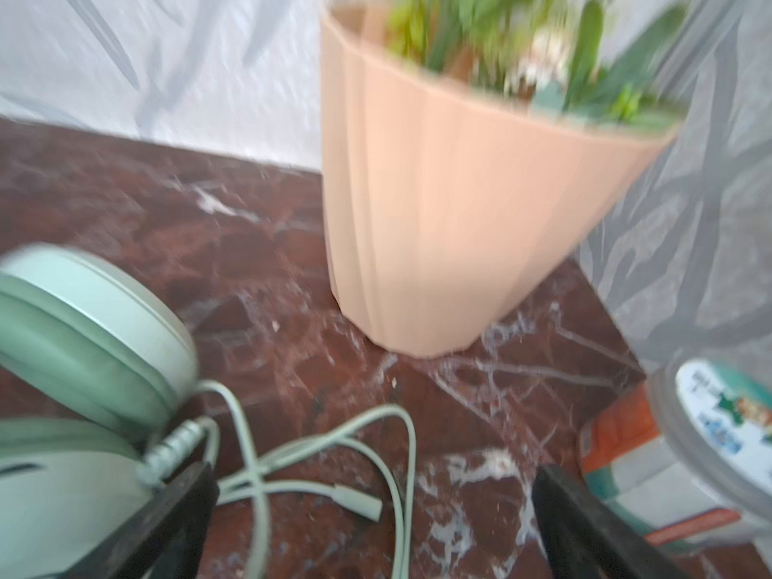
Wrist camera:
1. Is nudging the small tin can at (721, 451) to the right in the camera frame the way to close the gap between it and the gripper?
No.
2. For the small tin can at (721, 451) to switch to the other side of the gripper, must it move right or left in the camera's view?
Left.
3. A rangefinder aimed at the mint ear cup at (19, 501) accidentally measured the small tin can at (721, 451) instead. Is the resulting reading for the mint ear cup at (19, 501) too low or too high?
Too high.
